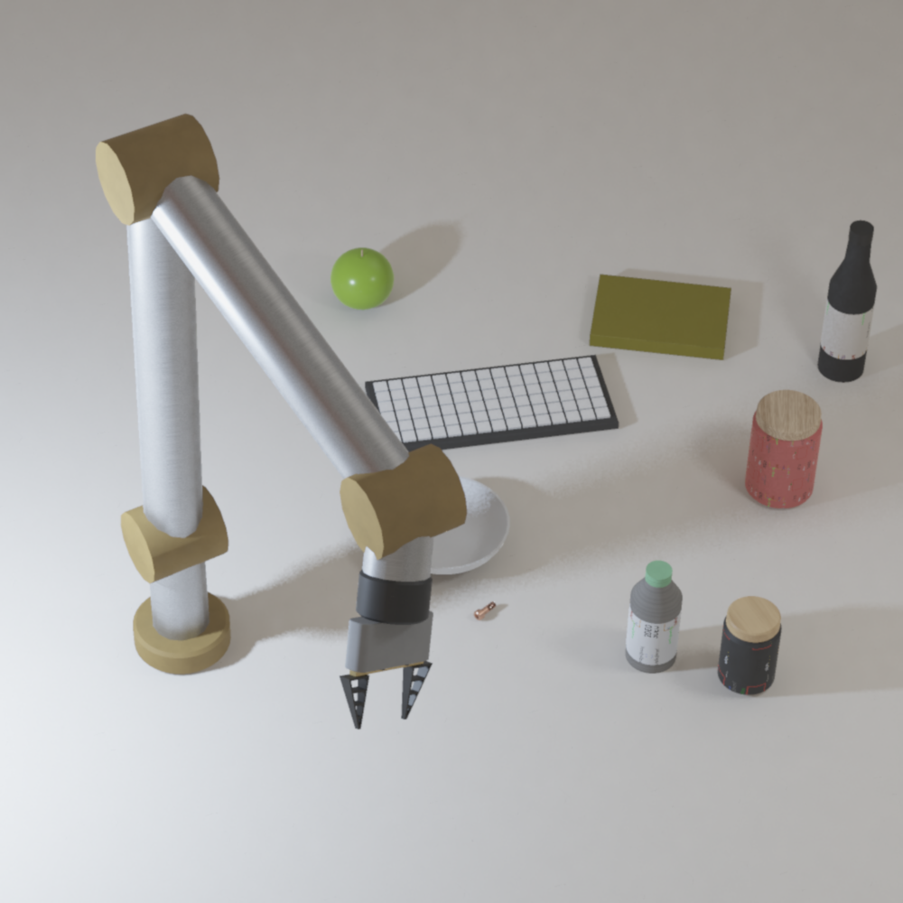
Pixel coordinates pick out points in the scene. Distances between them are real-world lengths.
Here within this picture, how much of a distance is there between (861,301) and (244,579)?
84.6 centimetres

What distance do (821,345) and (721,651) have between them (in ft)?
1.837

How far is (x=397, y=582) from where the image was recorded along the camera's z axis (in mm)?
2629

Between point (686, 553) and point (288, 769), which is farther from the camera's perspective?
point (686, 553)

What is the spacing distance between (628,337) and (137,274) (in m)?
0.967

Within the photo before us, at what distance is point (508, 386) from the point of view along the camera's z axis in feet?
11.477

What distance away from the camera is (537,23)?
4097 mm

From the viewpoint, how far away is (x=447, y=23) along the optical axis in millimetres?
4093

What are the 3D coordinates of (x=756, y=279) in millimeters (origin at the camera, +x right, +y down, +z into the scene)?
(406, -229, 3682)

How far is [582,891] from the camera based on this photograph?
2949 mm

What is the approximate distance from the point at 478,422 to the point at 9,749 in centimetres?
74.3

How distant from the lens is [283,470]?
3406mm

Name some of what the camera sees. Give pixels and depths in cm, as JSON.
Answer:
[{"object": "jar", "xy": [784, 449], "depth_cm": 329.4}, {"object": "keyboard", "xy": [496, 404], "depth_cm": 347.3}]

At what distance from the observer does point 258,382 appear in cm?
352.0

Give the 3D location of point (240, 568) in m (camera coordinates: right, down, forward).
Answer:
(-0.251, 0.139, 3.284)

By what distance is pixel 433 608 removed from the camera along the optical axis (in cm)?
324.3

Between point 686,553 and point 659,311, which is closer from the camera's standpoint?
point 686,553

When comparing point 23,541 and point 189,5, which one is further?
point 189,5
